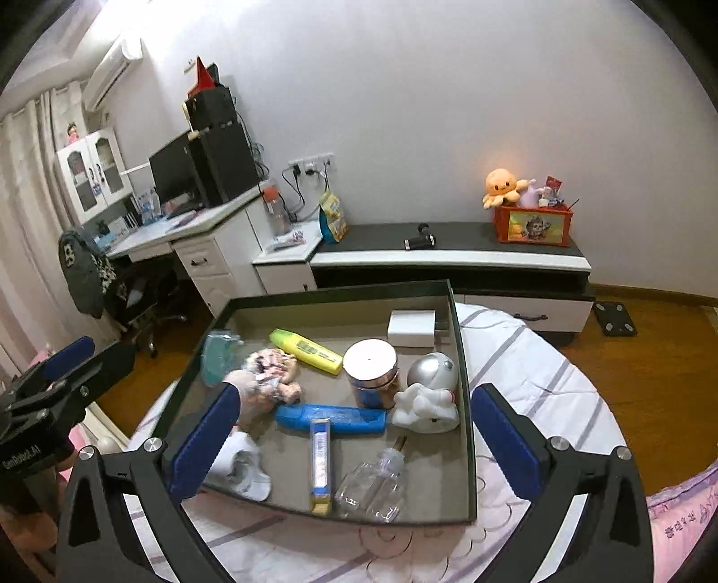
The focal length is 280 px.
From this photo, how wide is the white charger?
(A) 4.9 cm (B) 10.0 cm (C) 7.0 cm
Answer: A
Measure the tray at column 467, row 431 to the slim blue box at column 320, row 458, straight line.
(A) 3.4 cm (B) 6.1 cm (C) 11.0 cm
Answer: C
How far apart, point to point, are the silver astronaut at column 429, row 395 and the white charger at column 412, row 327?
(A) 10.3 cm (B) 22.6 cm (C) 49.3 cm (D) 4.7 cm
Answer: A
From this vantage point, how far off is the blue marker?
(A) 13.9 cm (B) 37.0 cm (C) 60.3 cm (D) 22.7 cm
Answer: D
